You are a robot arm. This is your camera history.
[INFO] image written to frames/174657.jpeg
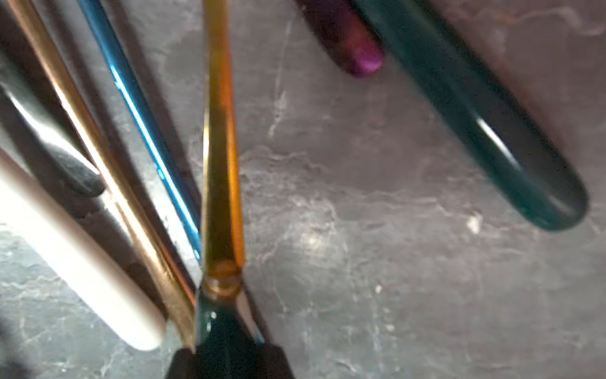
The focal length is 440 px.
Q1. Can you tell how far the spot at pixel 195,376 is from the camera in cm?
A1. 8.7 centimeters

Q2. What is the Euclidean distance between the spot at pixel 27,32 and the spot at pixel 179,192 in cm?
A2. 5.4 centimeters

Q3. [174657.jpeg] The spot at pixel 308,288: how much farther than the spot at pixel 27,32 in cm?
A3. 4.8 centimeters

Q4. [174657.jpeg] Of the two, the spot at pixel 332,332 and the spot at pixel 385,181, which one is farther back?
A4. the spot at pixel 332,332

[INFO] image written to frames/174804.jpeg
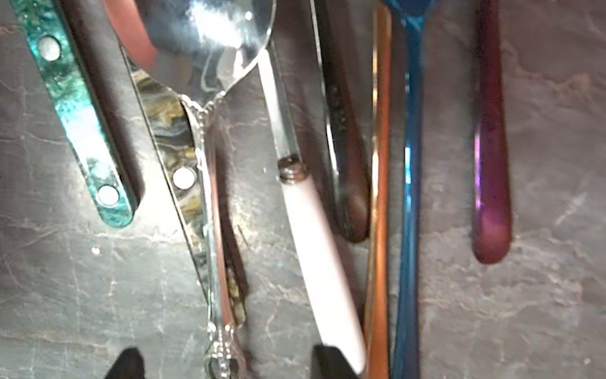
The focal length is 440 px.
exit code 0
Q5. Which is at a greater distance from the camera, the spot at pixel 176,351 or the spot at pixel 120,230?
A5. the spot at pixel 176,351

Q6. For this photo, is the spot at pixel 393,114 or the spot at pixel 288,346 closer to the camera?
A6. the spot at pixel 393,114

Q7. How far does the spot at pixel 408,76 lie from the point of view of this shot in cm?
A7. 13.0 centimeters

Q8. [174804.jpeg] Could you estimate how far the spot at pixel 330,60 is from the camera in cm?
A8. 12.9 centimeters

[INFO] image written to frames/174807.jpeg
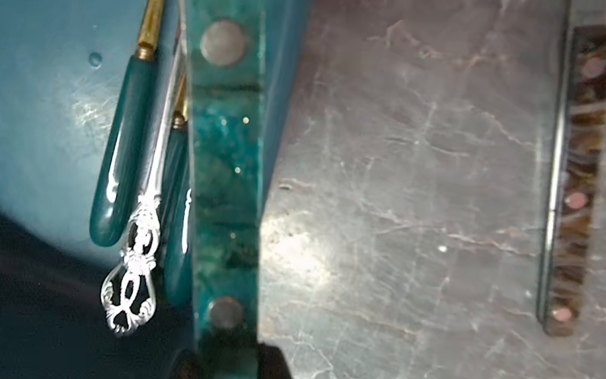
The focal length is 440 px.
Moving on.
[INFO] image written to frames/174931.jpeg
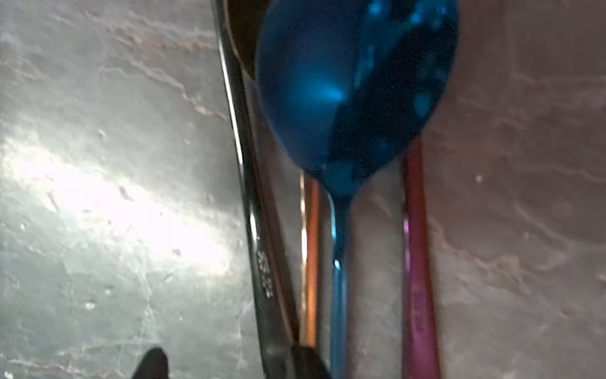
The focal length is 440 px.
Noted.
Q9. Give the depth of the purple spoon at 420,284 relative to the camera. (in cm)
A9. 13.4 centimeters

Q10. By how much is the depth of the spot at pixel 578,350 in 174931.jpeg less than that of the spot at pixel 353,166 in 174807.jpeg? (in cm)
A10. 4.3 centimeters

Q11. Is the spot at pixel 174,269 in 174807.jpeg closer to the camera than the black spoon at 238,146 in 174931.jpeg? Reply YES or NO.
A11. NO

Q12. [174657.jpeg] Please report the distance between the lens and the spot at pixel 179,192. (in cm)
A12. 11.9 centimeters

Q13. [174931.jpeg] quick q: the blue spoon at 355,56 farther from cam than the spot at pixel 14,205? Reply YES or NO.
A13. NO

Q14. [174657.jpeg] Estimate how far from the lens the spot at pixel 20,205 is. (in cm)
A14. 10.7 centimeters

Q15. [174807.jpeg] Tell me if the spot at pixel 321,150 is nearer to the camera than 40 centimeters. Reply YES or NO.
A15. YES

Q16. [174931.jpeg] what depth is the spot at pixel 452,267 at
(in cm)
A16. 13.5 centimeters

